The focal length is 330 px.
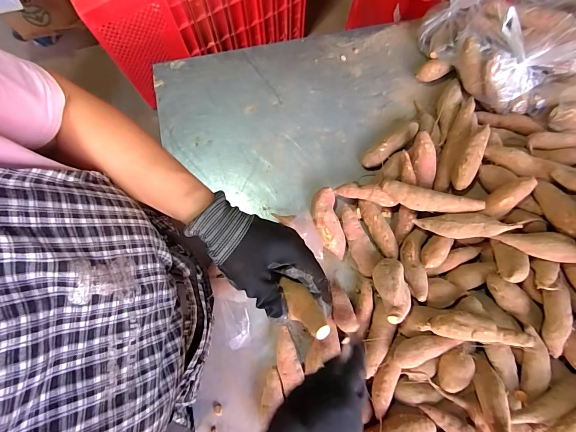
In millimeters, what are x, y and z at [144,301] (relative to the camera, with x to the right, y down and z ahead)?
(-124, 74, 283)

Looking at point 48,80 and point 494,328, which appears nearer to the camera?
point 48,80

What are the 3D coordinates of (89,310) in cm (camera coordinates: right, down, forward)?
(-14.5, 6.9, 23.8)

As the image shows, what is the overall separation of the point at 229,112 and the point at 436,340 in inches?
19.96

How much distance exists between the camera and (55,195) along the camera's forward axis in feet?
0.761

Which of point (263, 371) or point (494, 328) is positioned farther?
point (263, 371)

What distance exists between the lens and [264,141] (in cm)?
60.4

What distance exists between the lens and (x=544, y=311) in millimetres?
456

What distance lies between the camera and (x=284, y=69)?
0.640 m

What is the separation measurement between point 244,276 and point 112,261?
10.8 cm

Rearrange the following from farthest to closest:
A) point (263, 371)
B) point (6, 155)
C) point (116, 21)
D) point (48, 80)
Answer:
point (116, 21)
point (263, 371)
point (48, 80)
point (6, 155)

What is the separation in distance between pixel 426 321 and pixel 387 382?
10.2 centimetres

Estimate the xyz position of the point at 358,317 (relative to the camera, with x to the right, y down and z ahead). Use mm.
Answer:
(108, 156, 512)

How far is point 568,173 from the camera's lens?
47.6cm

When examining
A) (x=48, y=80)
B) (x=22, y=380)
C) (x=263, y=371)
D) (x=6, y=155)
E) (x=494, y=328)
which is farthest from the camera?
(x=263, y=371)

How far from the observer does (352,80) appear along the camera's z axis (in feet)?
2.078

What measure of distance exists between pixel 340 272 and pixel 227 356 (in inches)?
8.96

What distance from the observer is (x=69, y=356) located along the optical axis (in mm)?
228

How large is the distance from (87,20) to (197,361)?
108.3 centimetres

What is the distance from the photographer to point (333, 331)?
510mm

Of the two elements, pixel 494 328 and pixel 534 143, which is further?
pixel 534 143

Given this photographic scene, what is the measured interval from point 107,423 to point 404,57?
70.3 centimetres

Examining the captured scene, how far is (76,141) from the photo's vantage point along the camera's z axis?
0.981ft
